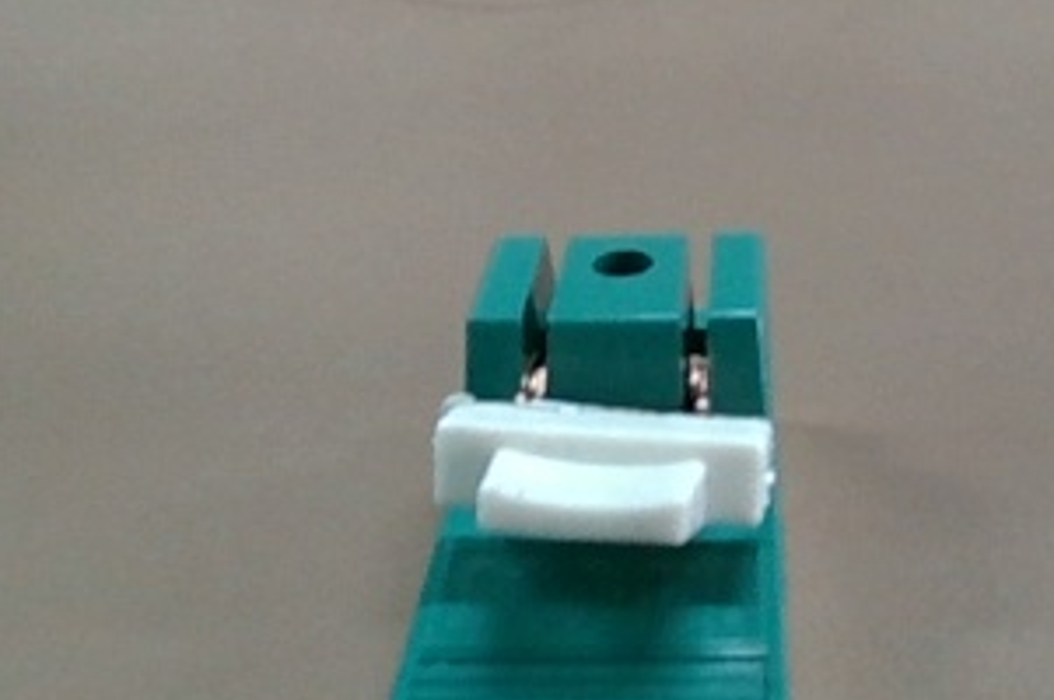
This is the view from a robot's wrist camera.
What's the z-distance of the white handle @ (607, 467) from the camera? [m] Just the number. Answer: 0.15
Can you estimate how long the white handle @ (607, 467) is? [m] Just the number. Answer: 0.04
